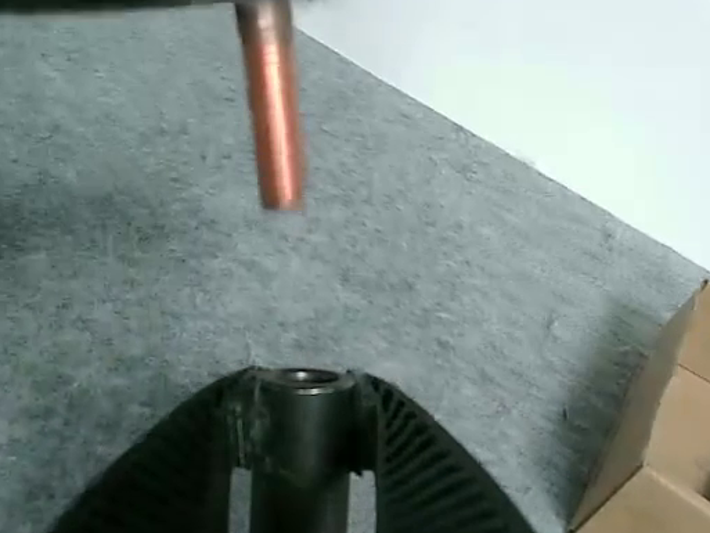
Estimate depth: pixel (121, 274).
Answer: 275 mm
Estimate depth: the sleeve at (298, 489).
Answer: 113 mm
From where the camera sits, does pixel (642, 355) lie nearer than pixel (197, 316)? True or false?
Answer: False
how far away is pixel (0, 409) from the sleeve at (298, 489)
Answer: 150 mm
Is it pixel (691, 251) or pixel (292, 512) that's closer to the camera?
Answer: Pixel (292, 512)
